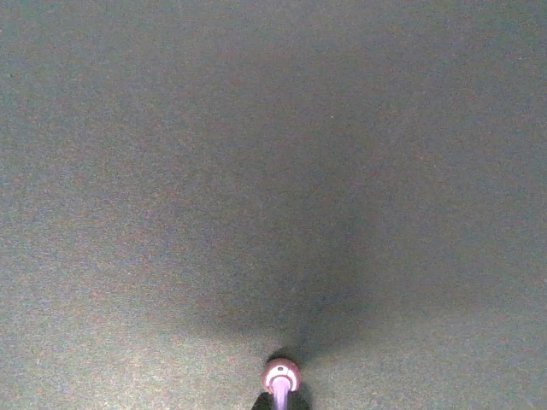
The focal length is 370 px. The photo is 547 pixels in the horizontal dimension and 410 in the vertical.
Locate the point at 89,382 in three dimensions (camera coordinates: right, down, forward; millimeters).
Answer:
(-62, 59, 122)

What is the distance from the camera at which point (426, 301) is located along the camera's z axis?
0.12 meters

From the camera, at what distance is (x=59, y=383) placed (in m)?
0.12

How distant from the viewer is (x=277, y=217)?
12.4 cm

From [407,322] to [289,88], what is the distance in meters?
0.09

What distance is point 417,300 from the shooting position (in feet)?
0.41

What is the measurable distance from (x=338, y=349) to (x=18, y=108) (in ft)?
0.44

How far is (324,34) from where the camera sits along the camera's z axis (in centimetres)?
12.4

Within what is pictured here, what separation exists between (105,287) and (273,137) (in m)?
0.07

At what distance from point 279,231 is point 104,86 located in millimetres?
76

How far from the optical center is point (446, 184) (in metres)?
0.12

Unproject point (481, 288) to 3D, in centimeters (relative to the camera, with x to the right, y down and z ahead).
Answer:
(7.1, 2.8, 12.6)

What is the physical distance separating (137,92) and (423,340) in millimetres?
127

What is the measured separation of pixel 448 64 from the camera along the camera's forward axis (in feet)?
0.41

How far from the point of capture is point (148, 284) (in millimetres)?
123

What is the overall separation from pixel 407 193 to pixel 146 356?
0.339 ft

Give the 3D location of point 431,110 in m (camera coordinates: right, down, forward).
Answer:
(0.053, -0.032, 0.125)

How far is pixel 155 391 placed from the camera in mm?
123
